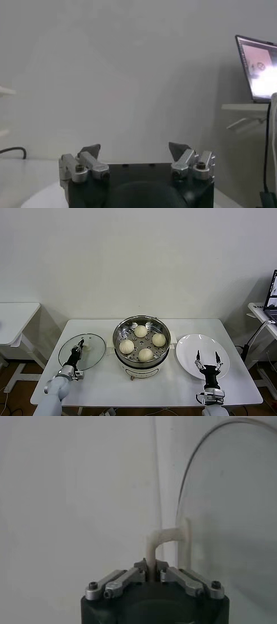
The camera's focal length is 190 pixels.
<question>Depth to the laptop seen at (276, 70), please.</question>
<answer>64.5 cm</answer>
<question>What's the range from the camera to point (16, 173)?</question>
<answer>42.5 cm</answer>
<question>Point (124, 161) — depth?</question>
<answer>60.4 cm</answer>
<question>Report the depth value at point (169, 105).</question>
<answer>64.7 cm</answer>
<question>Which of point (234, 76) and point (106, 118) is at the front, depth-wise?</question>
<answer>point (106, 118)</answer>
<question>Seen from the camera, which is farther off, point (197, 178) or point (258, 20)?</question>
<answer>point (258, 20)</answer>
